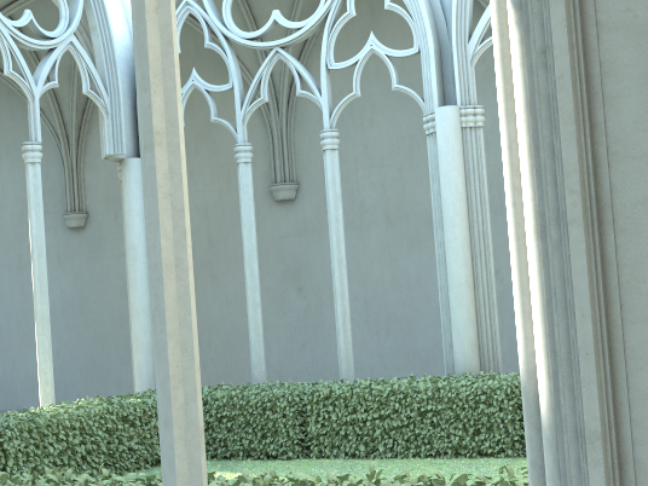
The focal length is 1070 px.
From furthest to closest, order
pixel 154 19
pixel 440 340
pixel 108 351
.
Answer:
pixel 108 351, pixel 440 340, pixel 154 19

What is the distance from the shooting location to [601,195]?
3.39m

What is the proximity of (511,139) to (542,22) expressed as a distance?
0.44m

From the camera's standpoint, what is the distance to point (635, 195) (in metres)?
3.35

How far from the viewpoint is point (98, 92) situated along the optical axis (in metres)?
14.1

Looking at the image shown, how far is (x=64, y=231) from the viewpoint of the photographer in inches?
820

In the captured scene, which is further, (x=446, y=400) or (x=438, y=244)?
(x=438, y=244)

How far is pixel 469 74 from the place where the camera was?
12.8m

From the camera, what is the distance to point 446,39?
13.1m

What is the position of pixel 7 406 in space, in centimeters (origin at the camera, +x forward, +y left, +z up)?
(2137, 633, -328)

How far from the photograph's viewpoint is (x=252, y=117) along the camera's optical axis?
62.3ft

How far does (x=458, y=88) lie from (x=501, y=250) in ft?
15.6

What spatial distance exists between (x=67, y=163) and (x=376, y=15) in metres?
6.76

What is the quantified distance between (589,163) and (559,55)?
356 millimetres

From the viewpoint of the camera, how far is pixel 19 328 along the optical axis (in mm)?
21281

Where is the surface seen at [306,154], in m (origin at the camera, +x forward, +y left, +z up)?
(18.48, 0.30, 1.52)

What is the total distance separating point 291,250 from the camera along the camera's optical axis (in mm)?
18553

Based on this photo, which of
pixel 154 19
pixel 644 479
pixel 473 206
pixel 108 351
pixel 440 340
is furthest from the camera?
pixel 108 351

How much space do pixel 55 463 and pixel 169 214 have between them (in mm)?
7743

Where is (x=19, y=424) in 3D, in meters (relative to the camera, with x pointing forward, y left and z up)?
(10.79, 3.07, -1.84)

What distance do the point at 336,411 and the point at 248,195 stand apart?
11.0 feet

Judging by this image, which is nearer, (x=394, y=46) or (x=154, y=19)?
(x=154, y=19)

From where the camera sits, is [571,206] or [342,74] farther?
[342,74]
